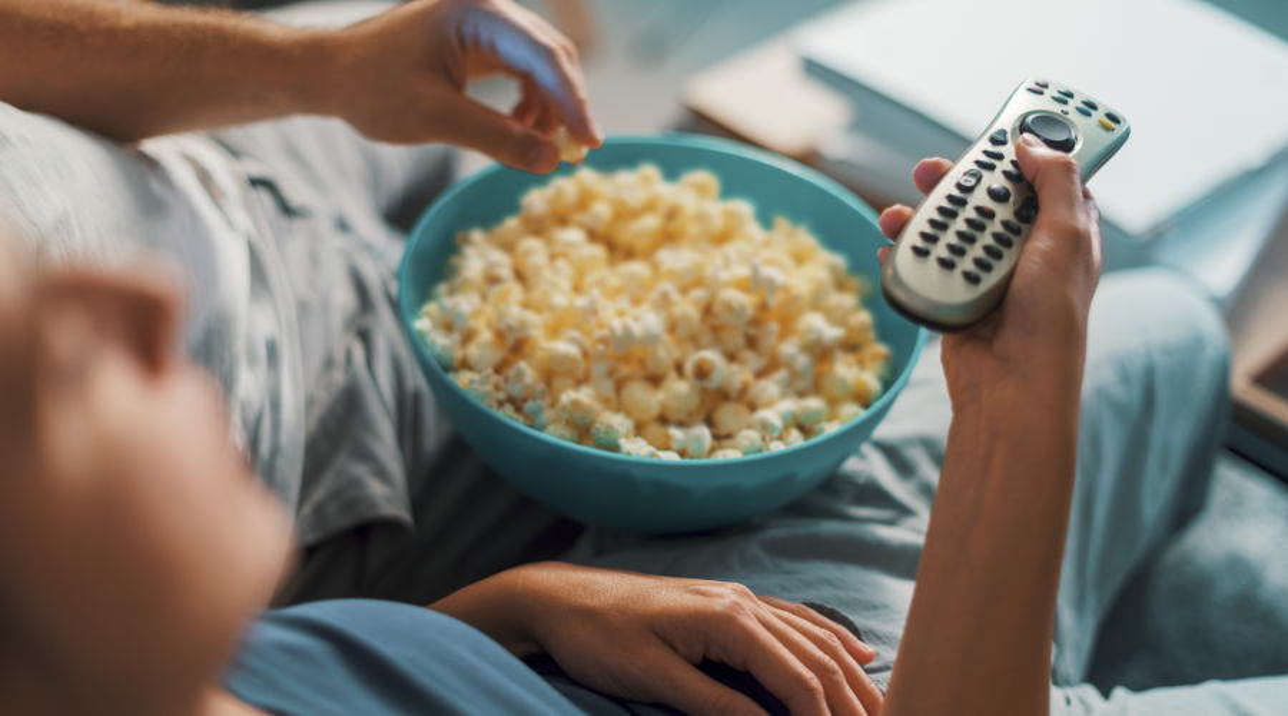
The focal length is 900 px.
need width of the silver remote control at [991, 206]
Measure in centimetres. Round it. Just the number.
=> 5
